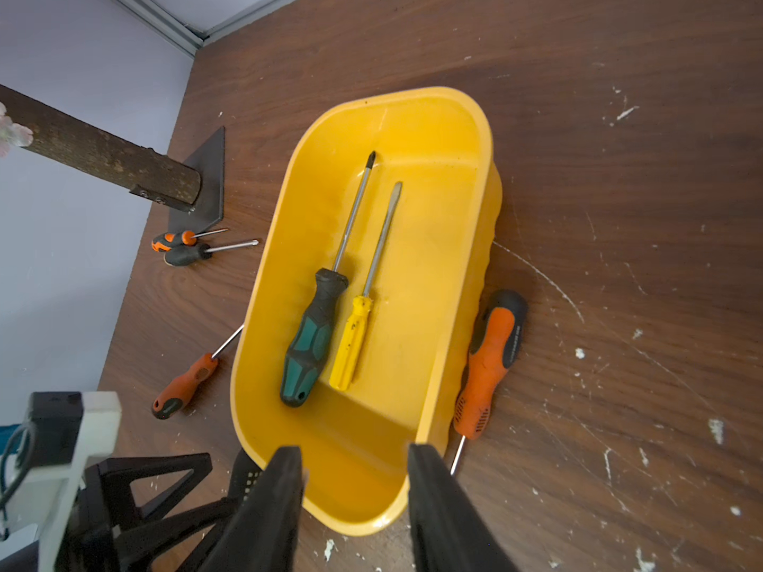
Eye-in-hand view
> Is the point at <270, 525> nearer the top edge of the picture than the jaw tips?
no
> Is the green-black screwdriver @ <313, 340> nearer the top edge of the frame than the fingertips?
yes
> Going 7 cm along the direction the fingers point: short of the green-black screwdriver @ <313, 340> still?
yes
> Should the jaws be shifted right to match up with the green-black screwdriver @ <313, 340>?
no
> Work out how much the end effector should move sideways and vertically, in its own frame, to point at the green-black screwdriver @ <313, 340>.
left: 2.2 cm, then down: 9.1 cm
